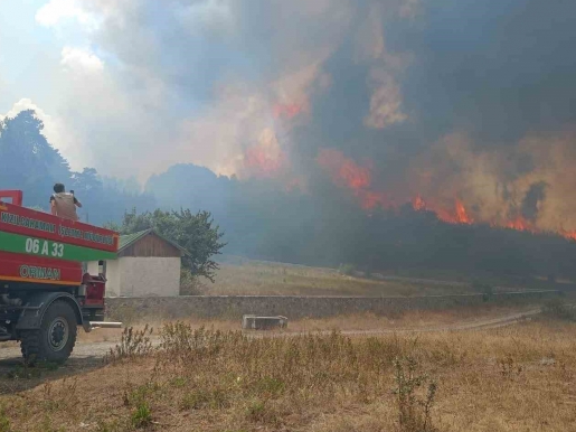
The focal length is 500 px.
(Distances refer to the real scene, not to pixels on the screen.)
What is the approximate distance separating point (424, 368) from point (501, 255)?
6189 cm

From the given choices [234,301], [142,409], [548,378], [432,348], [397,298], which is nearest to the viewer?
[142,409]

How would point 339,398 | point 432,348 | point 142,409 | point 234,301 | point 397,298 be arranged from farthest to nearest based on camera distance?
point 397,298
point 234,301
point 432,348
point 339,398
point 142,409

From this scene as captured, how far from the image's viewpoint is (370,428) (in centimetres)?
667

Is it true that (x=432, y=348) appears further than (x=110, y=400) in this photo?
Yes

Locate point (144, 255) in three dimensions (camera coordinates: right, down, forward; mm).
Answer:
(-8985, 2503, 31572)

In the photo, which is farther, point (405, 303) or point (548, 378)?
point (405, 303)

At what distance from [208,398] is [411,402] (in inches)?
124

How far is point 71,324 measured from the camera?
11.8m

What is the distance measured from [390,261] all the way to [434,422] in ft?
206

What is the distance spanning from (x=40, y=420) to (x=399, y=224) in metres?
68.7

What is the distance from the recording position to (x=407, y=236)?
7205cm

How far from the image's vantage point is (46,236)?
1131 cm

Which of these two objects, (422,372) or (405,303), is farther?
(405,303)

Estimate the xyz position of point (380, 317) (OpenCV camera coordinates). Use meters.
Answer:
(6.13, 6.68, 32.75)

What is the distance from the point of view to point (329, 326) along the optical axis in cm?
2747

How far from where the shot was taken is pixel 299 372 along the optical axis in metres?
9.76

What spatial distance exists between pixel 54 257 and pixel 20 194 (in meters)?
1.60

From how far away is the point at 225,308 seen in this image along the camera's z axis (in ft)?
91.9

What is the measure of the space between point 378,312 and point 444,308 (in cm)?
917

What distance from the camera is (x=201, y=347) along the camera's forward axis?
11.6 metres

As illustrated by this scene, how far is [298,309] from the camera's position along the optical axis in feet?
101

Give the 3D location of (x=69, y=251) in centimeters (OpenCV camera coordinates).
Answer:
(-523, 85, 1211)
